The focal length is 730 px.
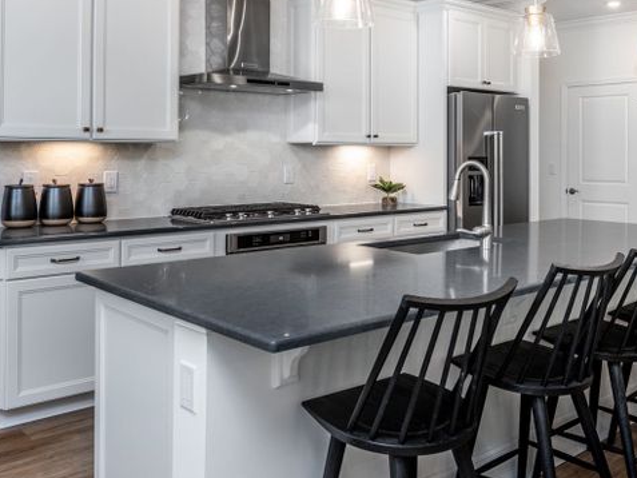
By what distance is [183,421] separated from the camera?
6.53ft

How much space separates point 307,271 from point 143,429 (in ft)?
2.24

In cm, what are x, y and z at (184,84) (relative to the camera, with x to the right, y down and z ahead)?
(-80, -94, 442)

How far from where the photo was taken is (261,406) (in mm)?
2020

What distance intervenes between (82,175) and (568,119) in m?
4.85

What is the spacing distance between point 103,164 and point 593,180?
15.4ft

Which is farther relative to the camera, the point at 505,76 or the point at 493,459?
the point at 505,76

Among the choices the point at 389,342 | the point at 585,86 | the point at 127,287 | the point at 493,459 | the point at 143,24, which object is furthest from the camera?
the point at 585,86

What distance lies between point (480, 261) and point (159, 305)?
1.23 meters

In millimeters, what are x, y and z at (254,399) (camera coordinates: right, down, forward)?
(-166, 425, 2002)

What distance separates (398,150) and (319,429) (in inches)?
147

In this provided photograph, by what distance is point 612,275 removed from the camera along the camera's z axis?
220 centimetres

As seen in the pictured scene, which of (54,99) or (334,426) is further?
(54,99)

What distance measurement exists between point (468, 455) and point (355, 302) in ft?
1.63

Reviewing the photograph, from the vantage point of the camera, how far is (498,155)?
5267 mm

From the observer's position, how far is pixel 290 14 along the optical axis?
4.89 m

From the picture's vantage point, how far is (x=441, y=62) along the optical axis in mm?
5193

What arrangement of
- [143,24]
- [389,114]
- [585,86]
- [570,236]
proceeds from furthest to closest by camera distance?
1. [585,86]
2. [389,114]
3. [143,24]
4. [570,236]

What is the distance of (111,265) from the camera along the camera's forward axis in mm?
3704

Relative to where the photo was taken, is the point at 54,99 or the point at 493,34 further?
the point at 493,34

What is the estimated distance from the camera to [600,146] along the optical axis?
6815mm

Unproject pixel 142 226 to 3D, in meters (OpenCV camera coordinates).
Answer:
(-0.92, -0.07, 3.91)

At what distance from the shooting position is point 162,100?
4133 millimetres
